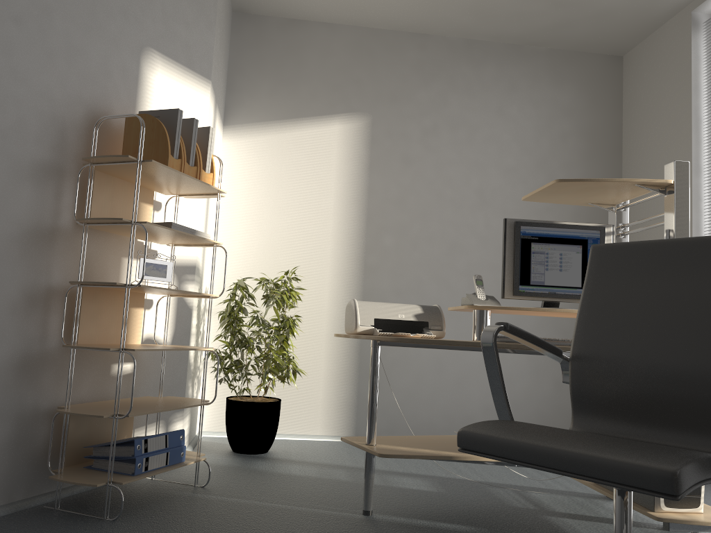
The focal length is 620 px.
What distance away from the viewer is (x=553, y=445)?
1246 mm

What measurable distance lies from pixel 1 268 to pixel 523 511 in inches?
92.6

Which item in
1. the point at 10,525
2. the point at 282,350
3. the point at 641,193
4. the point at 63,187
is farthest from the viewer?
the point at 282,350

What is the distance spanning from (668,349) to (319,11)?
3612 mm

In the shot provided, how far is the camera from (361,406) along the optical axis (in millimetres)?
4270

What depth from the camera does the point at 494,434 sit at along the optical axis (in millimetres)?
1354

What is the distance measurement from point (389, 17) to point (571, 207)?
193 centimetres

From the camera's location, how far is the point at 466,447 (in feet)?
4.59

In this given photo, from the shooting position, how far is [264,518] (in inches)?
94.9

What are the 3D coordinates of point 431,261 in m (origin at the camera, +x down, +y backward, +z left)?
(-0.04, -4.44, -0.55)

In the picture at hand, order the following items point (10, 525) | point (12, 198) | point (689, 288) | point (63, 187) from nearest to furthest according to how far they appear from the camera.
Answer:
point (689, 288) < point (10, 525) < point (12, 198) < point (63, 187)

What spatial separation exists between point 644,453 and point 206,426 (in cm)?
343

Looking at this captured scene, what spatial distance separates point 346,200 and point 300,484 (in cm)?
211

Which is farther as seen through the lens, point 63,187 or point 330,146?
point 330,146

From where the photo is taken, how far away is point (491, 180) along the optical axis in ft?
15.0

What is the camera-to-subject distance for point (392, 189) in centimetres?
445

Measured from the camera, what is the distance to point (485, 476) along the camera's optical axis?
3359 mm

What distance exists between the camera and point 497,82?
4641 mm

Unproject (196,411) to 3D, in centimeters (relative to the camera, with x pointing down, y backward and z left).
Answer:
(92, -390, 101)

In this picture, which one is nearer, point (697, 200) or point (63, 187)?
point (63, 187)

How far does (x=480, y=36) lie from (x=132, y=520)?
12.9ft

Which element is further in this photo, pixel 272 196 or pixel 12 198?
pixel 272 196

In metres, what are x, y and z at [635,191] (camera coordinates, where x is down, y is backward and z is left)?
(-0.35, -2.84, -1.29)
